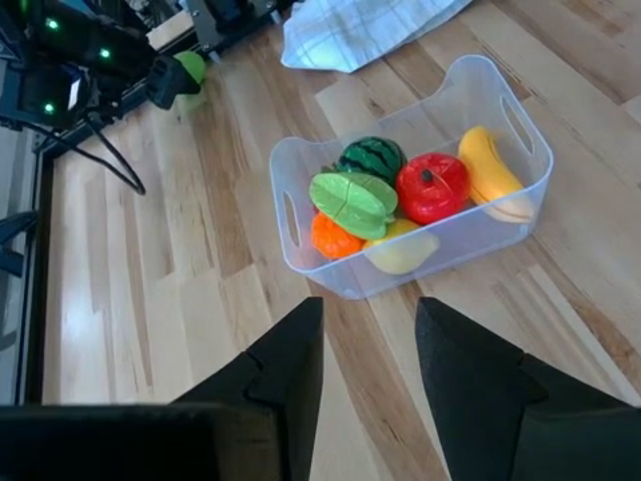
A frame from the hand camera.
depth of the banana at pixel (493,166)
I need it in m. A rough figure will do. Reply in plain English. Measured from the camera, the banana at pixel (493,166) is 0.32 m away.
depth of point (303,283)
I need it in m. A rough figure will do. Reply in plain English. Measured from the camera, point (303,283) is 0.40 m away.
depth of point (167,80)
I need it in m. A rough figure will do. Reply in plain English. Measured from the camera, point (167,80) is 0.52 m away.
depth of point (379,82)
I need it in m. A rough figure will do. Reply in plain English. Measured from the camera, point (379,82) is 0.48 m away.
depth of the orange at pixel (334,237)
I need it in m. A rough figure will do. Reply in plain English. Measured from the camera, the orange at pixel (334,237) is 0.34 m away.
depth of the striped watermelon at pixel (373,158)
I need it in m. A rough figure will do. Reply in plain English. Measured from the camera, the striped watermelon at pixel (373,158) is 0.35 m away.
